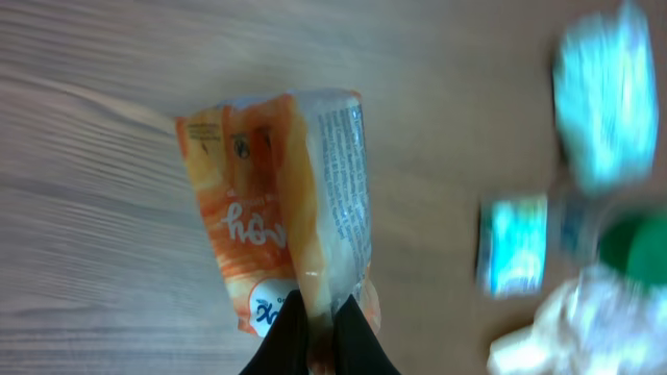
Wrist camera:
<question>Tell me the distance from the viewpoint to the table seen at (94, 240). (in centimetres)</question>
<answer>25.7</answer>
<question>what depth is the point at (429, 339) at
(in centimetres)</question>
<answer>32.3</answer>
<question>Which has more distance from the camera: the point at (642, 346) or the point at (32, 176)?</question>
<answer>point at (642, 346)</answer>
